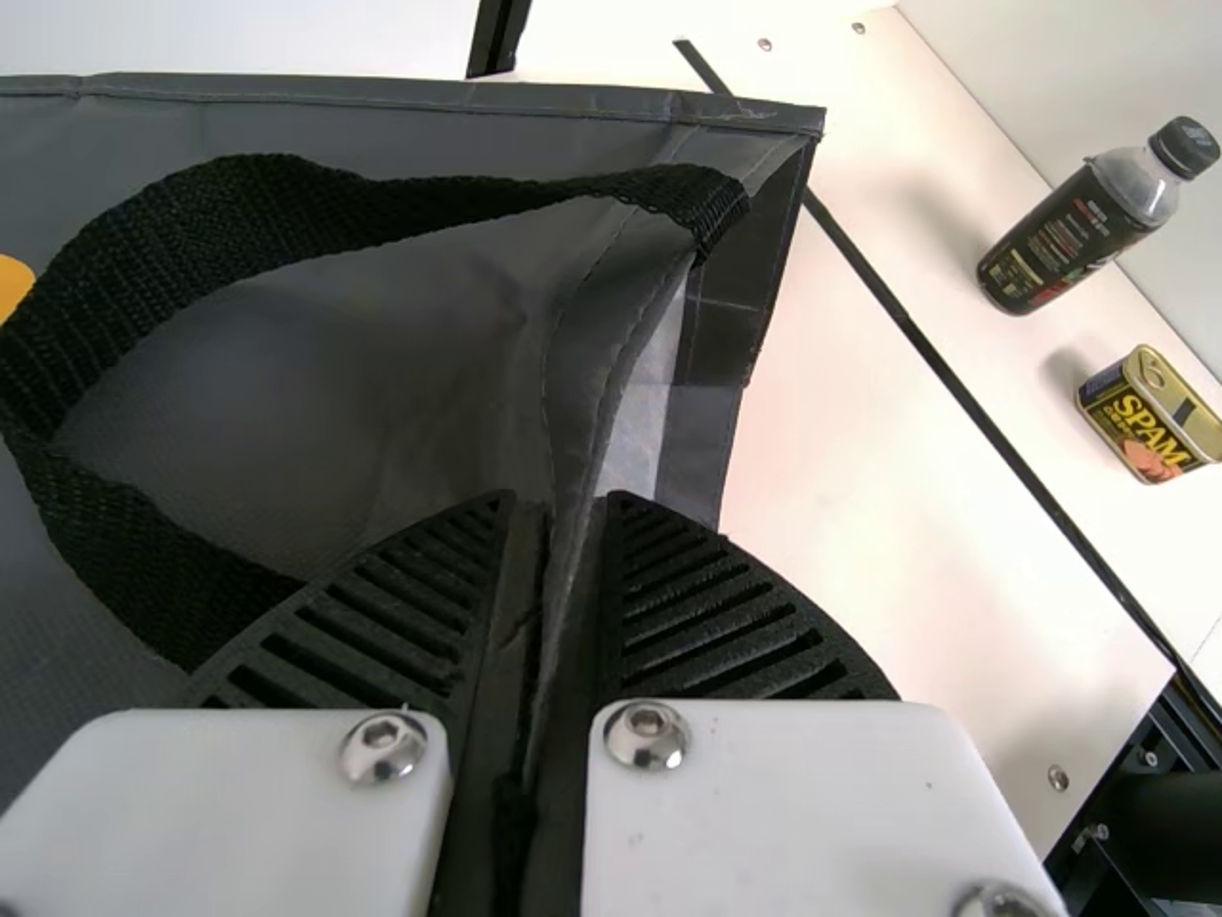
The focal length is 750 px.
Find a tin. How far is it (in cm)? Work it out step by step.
Pixel: (1138, 402)
Opposite edges: (1108, 367), (1196, 468)
Size in pixels = √((1196 − 1108)² + (468 − 367)²) = 134 px
Actual size ≈ 9.4 cm
Distance = focal length × actual size / size in pixels = 750 × 9.4 / 134 = 52.6 cm
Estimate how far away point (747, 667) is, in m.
0.09
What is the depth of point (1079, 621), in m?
0.49
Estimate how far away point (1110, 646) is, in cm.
48.8
